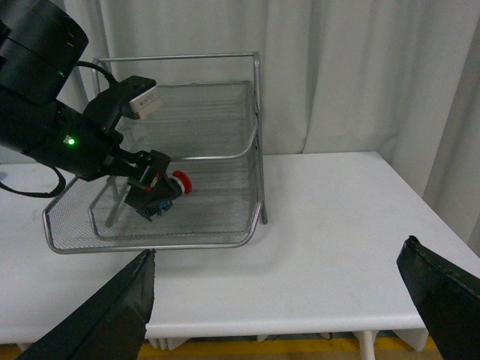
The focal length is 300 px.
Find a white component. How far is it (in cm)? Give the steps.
Pixel: (145, 103)
Endpoints: (141, 94), (151, 111)
Apparent size = sqrt((151 - 141)^2 + (111 - 94)^2) = 20 px
True size: about 1.9 cm
Distance = focal length * true size / apparent size = 300 * 1.9 / 20 = 28.5 cm
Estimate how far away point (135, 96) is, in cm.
29.0
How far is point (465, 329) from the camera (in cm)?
7.3
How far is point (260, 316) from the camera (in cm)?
37.5
